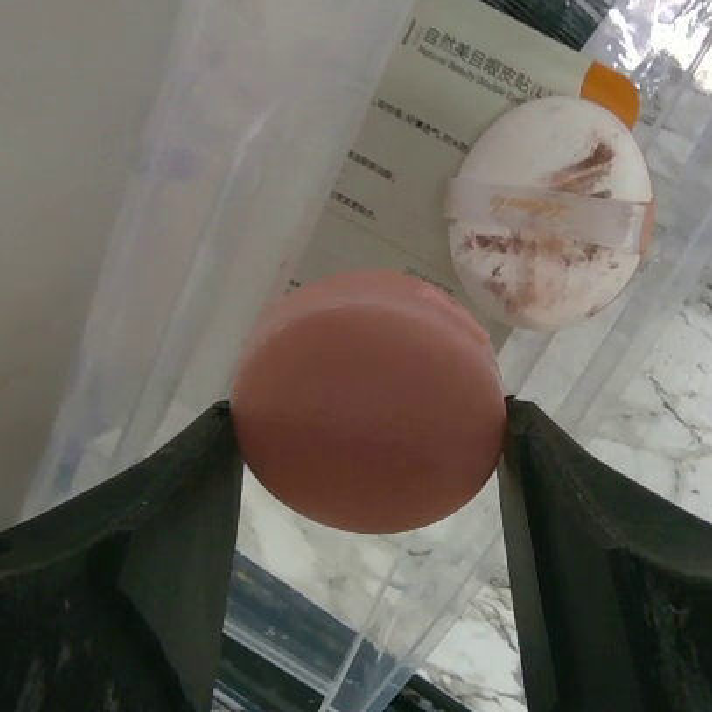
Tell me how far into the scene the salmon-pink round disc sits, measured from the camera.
0.131 m

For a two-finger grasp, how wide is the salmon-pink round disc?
0.051 m

